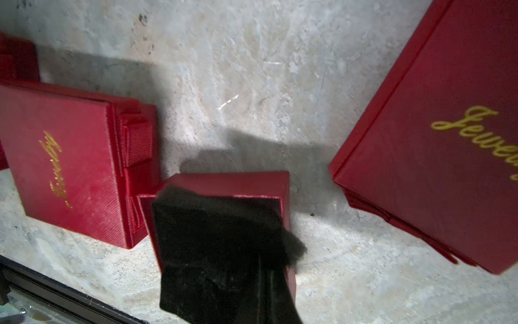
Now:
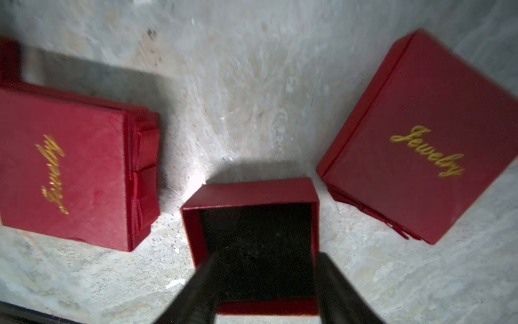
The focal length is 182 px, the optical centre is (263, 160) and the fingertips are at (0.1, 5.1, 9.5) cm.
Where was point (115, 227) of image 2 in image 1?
[113, 224]
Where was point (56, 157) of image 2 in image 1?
[55, 153]
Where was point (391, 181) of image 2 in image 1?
[432, 185]
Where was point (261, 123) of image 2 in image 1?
[262, 112]
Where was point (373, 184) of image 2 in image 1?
[406, 187]
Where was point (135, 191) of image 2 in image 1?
[127, 188]
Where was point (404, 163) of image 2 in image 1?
[453, 161]
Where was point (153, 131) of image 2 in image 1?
[142, 124]
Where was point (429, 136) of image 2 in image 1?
[495, 121]
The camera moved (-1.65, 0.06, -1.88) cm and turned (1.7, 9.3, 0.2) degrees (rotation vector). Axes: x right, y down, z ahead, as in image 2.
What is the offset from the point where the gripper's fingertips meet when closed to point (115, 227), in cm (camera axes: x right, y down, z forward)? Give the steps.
In image 1: (113, 224)
Lens distortion: small
Corrected for the turn = (113, 224) rotated by (-1.7, -9.3, -0.2) degrees = (53, 243)
Disparity in x = 53 - 115 = -62 px
Pixels from centre = 53 - 263 = -210 px
Depth = (focal length * move right - pixels from centre * move ahead) / disparity = (182 * (-1.65) - (-210) * (-1.88)) / (-62) = (-300.3 - 394.8) / (-62) = -695.1 / (-62) = 11.2 cm
Right of the camera: about -9.1 cm
Down from the camera: about 3.9 cm
Offset = (right, down, depth) - fingertips = (-9.1, 3.9, 11.2) - (0.1, 5.1, 9.5) = (-9.2, -1.2, 1.7) cm
Would closing now pinch that exact spot? no
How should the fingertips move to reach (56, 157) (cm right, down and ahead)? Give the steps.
In image 1: (55, 153)
Lens distortion: small
Corrected for the turn = (55, 153) rotated by (-1.7, -9.3, -0.2) degrees = (-29, 158)
Disparity in x = -29 - 56 = -85 px
Pixels from centre = -29 - 263 = -292 px
Depth = (focal length * move right - pixels from centre * move ahead) / disparity = (182 * (-1.65) - (-292) * (-1.88)) / (-85) = (-300.3 - 548.96) / (-85) = -849.26 / (-85) = 10.0 cm
Right of the camera = (x - centre x) * depth / focal length = (56 - 263) * 10.0 / 182 = -11.4 cm
Down from the camera = (y - centre y) * depth / focal length = (157 - 160) * 10.0 / 182 = -0.2 cm
Offset = (right, down, depth) - fingertips = (-11.4, -0.2, 10.0) - (0.1, 5.1, 9.5) = (-11.5, -5.3, 0.5) cm
Would closing now pinch that exact spot? no
